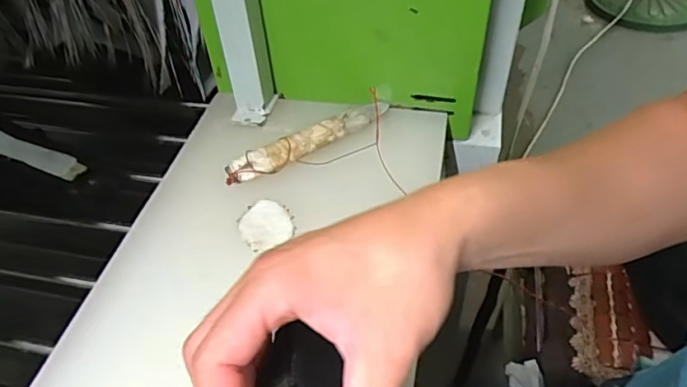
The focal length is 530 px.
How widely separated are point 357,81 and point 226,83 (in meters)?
0.21

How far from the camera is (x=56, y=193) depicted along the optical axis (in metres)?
0.49

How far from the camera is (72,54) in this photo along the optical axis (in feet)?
1.79

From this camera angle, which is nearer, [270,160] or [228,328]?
[228,328]

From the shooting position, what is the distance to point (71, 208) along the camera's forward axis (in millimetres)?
500

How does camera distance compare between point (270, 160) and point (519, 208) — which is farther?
point (270, 160)

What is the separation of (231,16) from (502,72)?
261mm

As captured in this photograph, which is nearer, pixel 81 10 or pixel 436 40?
pixel 81 10

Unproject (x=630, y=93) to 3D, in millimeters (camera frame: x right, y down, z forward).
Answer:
(1066, -372, 1953)

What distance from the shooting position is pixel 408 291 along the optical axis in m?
0.23

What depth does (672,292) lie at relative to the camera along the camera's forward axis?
0.54m

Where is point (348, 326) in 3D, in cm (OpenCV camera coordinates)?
(0.2, 5.8, 23.1)

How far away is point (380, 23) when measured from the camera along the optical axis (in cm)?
58.6

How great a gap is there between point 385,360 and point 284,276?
0.06m

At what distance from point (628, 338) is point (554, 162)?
0.37 meters

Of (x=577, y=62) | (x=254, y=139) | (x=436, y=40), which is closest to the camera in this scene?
(x=254, y=139)

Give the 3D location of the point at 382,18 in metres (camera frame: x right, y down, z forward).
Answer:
(0.043, -0.192, 0.577)

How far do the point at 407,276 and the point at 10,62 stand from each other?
0.57 meters

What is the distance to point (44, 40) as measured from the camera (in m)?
0.55

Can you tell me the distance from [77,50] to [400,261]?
464 millimetres

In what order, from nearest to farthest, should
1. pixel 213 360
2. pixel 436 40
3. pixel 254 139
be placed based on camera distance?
pixel 213 360, pixel 254 139, pixel 436 40

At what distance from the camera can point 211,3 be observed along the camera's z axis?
465 mm

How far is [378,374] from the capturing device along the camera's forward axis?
0.736 ft
